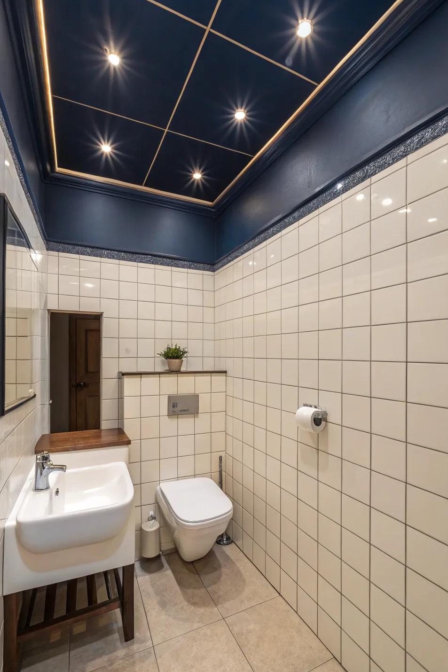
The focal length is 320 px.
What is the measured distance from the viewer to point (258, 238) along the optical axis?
2271 mm

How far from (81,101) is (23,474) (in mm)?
1943

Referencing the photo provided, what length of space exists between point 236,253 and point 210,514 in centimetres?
186

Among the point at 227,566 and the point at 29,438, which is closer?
the point at 29,438

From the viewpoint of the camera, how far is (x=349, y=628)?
1.46m

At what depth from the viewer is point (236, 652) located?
159cm

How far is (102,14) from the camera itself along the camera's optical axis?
127 centimetres

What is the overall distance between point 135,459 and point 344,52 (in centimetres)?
264

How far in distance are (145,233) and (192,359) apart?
1.14 meters

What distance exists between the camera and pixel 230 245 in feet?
8.80

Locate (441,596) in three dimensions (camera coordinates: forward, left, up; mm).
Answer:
(1115, -730, -873)

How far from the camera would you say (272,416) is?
2057 millimetres

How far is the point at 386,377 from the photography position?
132 centimetres

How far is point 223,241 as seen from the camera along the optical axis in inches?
111

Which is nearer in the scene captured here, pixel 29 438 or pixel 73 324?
pixel 29 438

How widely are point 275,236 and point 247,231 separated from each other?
1.39ft

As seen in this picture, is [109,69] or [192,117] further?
[192,117]

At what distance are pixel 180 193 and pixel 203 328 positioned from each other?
1165mm

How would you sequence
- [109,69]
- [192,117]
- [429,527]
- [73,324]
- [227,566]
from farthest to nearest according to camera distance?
[73,324], [227,566], [192,117], [109,69], [429,527]

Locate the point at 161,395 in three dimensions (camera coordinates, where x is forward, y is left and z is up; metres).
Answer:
(2.44, 0.48, -0.45)

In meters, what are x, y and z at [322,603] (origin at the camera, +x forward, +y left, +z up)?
(1.62, -0.48, -1.32)

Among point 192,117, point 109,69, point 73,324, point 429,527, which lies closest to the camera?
point 429,527

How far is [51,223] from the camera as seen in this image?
92.7 inches
